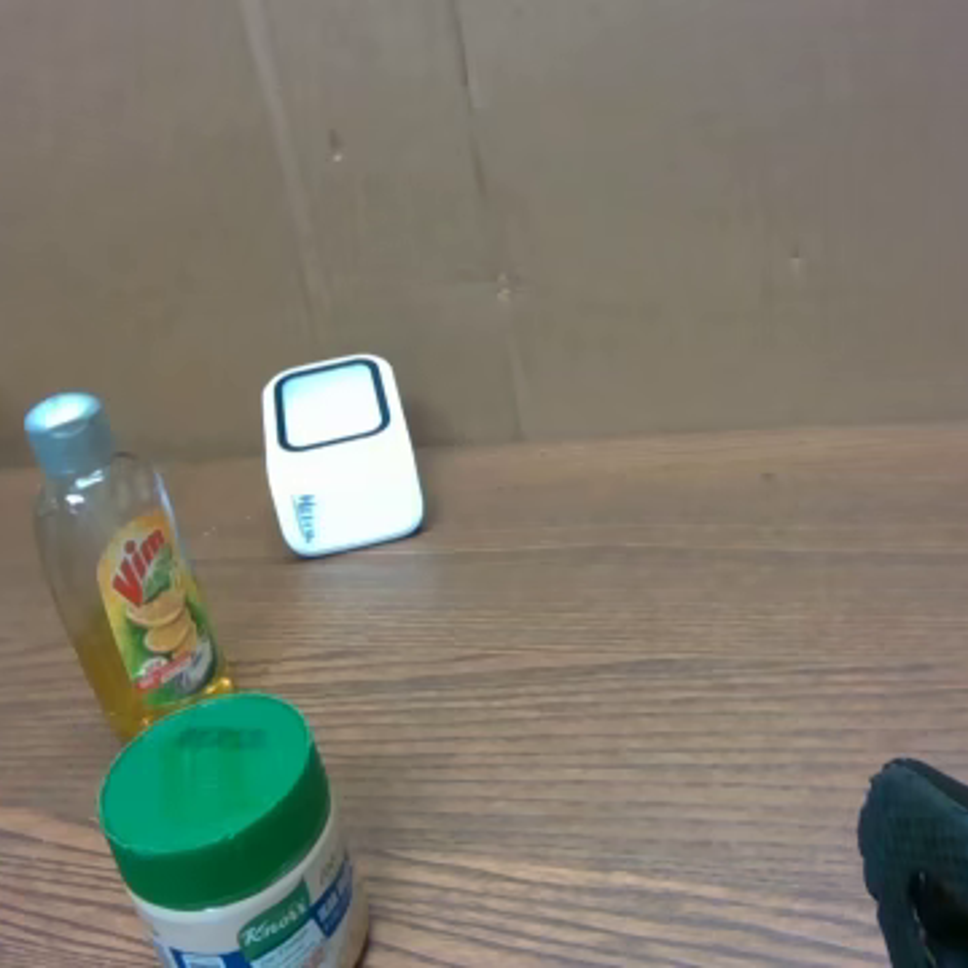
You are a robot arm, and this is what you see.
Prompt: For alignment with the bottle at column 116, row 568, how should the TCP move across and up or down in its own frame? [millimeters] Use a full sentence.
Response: The sideways and vertical offset from the gripper's axis to the bottle at column 116, row 568 is 141 mm to the left and 116 mm down.

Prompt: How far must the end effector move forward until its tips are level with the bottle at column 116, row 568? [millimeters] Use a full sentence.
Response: Along the tool axis, the bottle at column 116, row 568 sits beyond the tool tip by 246 mm.

